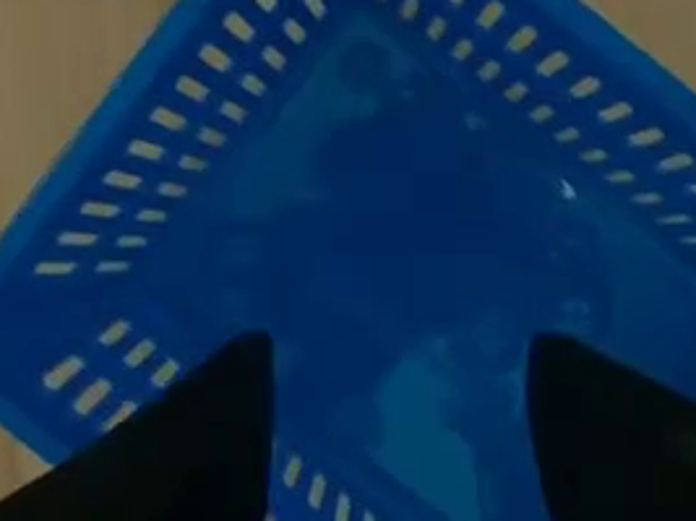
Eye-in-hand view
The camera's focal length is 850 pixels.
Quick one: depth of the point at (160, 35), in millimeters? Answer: The depth is 137 millimeters.
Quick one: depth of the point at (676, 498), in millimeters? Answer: The depth is 72 millimeters.
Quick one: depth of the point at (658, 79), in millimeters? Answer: The depth is 132 millimeters.
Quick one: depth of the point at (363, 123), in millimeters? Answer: The depth is 192 millimeters.
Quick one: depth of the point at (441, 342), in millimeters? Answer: The depth is 200 millimeters.
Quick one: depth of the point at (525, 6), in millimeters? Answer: The depth is 135 millimeters.
